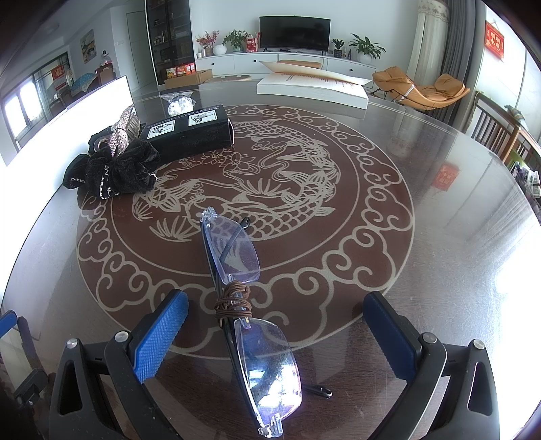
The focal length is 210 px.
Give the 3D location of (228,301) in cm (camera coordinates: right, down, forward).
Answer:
(-2.1, 3.1, 8.9)

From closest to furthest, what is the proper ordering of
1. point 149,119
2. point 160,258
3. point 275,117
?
point 160,258
point 275,117
point 149,119

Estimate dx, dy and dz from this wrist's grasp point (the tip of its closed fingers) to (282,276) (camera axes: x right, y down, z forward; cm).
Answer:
(0.4, -1.0, -0.4)

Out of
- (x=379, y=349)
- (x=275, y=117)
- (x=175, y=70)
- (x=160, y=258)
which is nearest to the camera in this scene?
(x=379, y=349)

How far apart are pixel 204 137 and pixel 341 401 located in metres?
0.24

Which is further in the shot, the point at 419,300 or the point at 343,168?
the point at 343,168

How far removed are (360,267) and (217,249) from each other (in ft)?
0.30

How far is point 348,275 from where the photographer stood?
12.5cm

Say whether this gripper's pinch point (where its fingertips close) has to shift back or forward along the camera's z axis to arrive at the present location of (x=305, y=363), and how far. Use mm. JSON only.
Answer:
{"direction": "back", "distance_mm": 35}

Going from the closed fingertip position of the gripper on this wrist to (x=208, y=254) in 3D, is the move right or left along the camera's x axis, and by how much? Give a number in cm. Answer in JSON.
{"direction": "left", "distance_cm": 4.0}

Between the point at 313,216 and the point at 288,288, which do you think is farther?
the point at 313,216

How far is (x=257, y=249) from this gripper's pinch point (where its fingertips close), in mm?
28

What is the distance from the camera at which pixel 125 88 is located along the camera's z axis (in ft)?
0.88

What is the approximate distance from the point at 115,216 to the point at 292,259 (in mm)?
166

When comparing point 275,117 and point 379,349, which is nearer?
point 379,349

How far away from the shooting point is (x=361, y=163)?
19.6cm

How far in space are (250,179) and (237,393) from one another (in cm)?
16.0

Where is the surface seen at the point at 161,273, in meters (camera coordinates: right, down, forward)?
(-0.076, 0.028, 0.124)

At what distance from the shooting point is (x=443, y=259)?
0.423 feet

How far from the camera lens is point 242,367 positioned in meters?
0.07

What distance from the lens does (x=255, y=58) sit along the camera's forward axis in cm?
195.1

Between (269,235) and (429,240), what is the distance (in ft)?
0.44

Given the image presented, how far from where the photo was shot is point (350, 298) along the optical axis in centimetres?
11.6

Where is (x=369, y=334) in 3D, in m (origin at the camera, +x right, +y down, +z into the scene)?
(0.055, 0.059, 0.102)

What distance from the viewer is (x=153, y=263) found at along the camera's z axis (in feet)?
0.42

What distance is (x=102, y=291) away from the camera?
11.2cm

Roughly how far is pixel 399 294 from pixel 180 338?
0.14 meters
